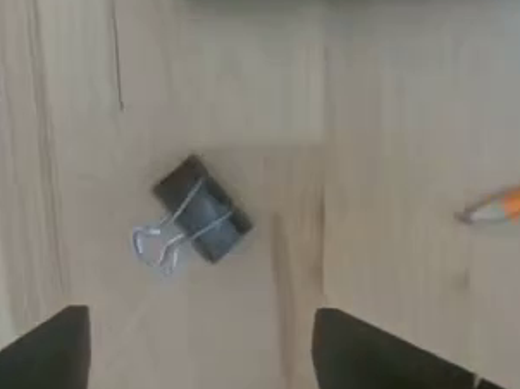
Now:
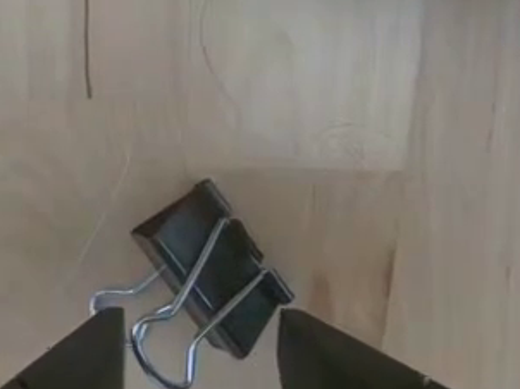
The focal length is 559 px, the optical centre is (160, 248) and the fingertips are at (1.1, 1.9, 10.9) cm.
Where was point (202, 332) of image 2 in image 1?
[184, 242]
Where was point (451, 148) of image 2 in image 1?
[353, 126]
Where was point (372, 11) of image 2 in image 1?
[289, 38]
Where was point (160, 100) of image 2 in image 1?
[165, 107]
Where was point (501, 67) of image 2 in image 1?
[381, 69]
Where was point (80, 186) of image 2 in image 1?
[120, 163]
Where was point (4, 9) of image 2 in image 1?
[72, 60]
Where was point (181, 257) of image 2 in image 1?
[179, 201]
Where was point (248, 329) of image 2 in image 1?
[220, 248]
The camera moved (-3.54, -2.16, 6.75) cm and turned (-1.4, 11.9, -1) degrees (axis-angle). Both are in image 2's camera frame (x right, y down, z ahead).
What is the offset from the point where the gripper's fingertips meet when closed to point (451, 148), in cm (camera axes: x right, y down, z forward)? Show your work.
Match in image 1: (353, 126)
Lens distortion: small
Corrected for the turn = (353, 126) rotated by (1.4, -11.9, 1) degrees = (233, 120)
Shift in x = 233 - 451 = -218 px
Pixels from centre = 233 - 160 = 73 px
Depth = (focal length * move right - pixels from centre * move ahead) / shift = (559 * (-3.54) - 73 * 6.75) / (-218) = (-1978.86 - 492.75) / (-218) = -2471.61 / (-218) = 11.3 cm
Right of the camera = (x - centre x) * depth / focal length = (451 - 160) * 11.3 / 559 = 5.9 cm
Down from the camera = (y - centre y) * depth / focal length = (148 - 248) * 11.3 / 559 = -2.0 cm
From the fingertips = (right, down, depth) - fingertips = (5.9, -2.0, 11.3) - (1.1, 1.9, 10.9) = (4.8, -3.9, 0.4) cm
If I closed now, would that point be between the fingertips? no
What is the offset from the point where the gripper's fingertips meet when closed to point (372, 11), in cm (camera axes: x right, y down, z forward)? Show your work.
Match in image 1: (289, 38)
Lens distortion: small
Corrected for the turn = (289, 38) rotated by (1.4, -11.9, 1) degrees = (175, 29)
Shift in x = 175 - 372 = -197 px
Pixels from centre = 175 - 160 = 15 px
Depth = (focal length * move right - pixels from centre * move ahead) / shift = (559 * (-3.54) - 15 * 6.75) / (-197) = (-1978.86 - 101.25) / (-197) = -2080.11 / (-197) = 10.6 cm
Right of the camera = (x - centre x) * depth / focal length = (372 - 160) * 10.6 / 559 = 4.0 cm
Down from the camera = (y - centre y) * depth / focal length = (11 - 248) * 10.6 / 559 = -4.5 cm
From the fingertips = (right, down, depth) - fingertips = (4.0, -4.5, 10.6) - (1.1, 1.9, 10.9) = (2.9, -6.4, -0.3) cm
If I closed now, would that point be between the fingertips? no
